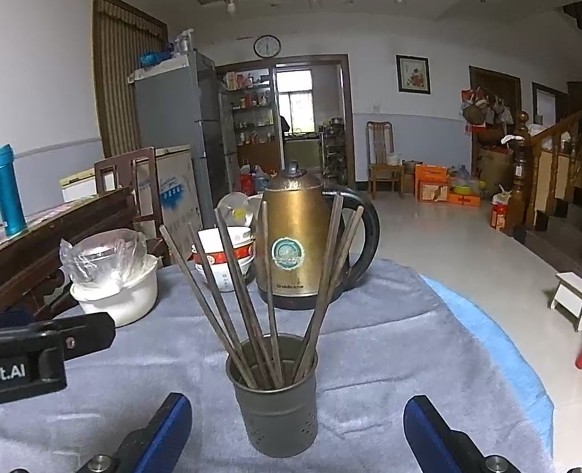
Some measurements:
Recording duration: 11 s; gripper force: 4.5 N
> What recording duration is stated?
11 s
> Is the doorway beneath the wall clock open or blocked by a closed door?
It is open.
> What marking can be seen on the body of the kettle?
The kettle bears a round green and white sticker on its body.
> If you measured from the camera, would the grey cloth at (369, 337) or the spot at pixel (84, 111) be closer?
The grey cloth at (369, 337).
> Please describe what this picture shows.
The picture shows a household room in which a cloth-covered table holds a dark cup of sticks, a gold-coloured kettle and some bowls, with robot gripper parts visible at the edge and furniture in the background.
